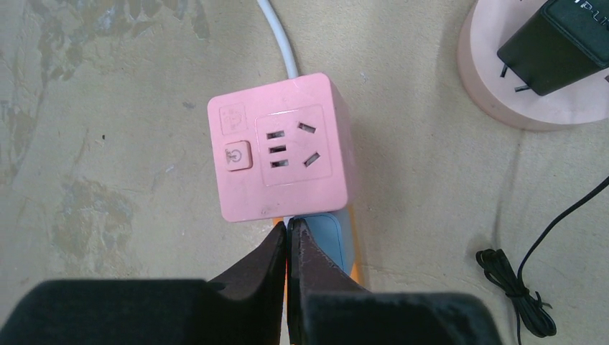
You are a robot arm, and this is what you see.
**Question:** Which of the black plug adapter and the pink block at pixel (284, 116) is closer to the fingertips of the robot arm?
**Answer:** pink block

